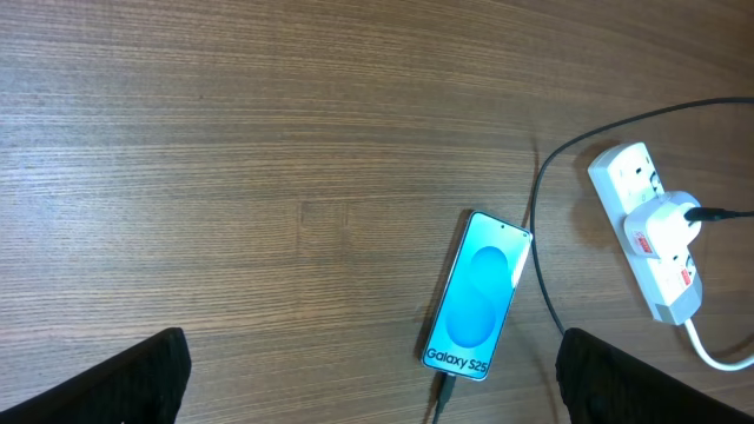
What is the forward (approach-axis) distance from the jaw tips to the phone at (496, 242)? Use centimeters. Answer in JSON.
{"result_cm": 23.3}
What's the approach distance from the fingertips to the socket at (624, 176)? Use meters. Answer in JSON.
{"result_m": 0.282}
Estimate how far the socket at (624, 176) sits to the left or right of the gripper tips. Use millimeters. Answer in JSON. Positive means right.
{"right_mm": 244}
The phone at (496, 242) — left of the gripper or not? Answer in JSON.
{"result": false}
